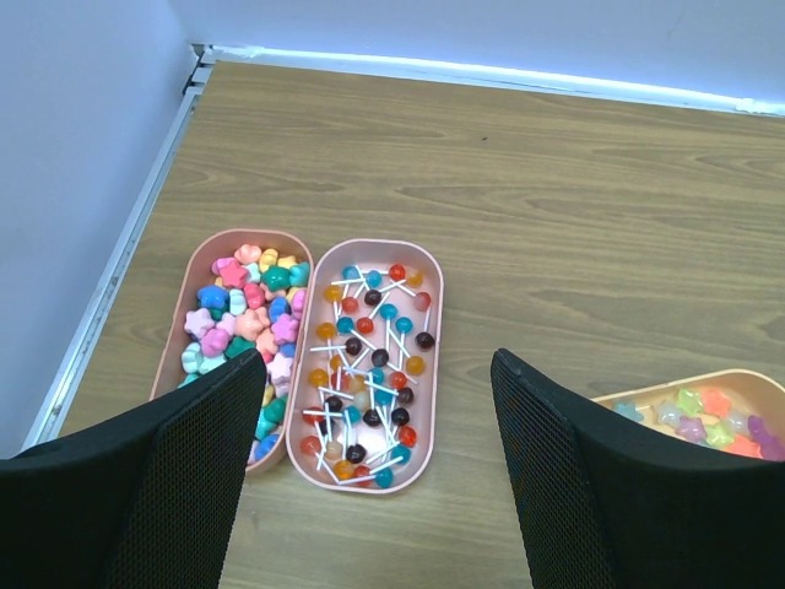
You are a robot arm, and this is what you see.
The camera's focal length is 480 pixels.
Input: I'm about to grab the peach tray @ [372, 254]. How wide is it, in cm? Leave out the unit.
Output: 10.6
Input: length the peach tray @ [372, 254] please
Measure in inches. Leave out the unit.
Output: 7.6
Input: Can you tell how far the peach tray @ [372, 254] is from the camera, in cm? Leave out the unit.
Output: 40.4
